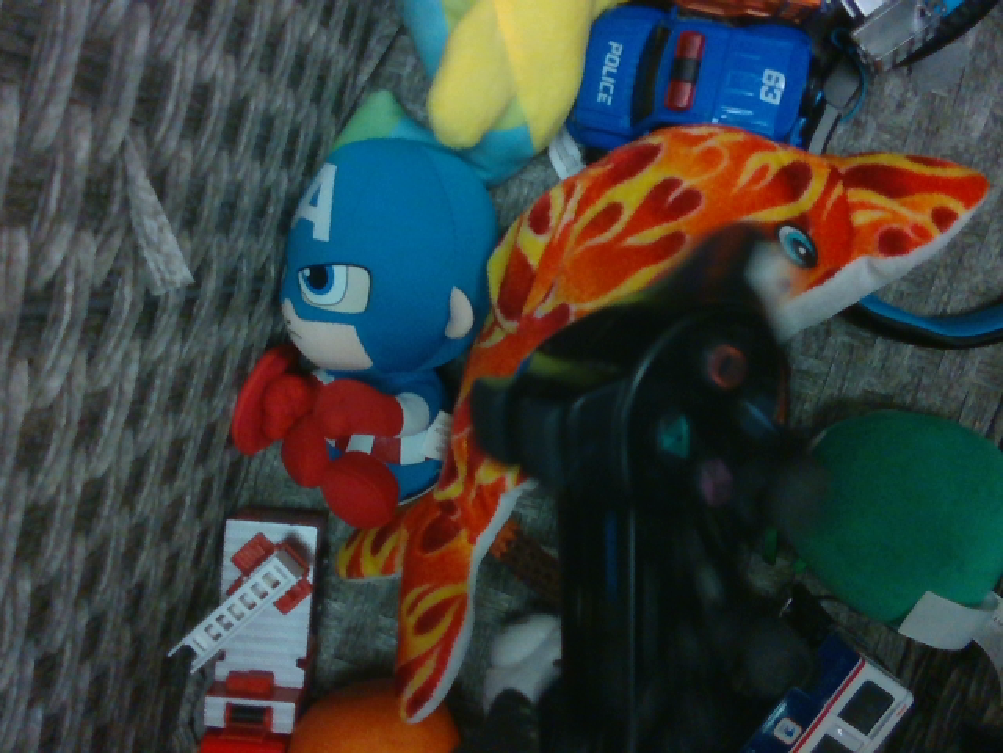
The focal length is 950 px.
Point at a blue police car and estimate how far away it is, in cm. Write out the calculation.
Pixel: (691, 72)
Edges: (585, 73), (805, 98)
Span in the image = √((805 − 585)² + (98 − 73)²) = 221 px
Real span ≈ 8.9 cm
Depth = focal length × real span ÷ span in the image = 950 × 8.9 ÷ 221 = 38.3 cm
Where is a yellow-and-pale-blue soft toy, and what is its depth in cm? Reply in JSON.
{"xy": [494, 79], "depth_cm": 36.8}
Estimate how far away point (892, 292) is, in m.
0.43
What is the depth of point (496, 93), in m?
0.37
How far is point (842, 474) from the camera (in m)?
0.40
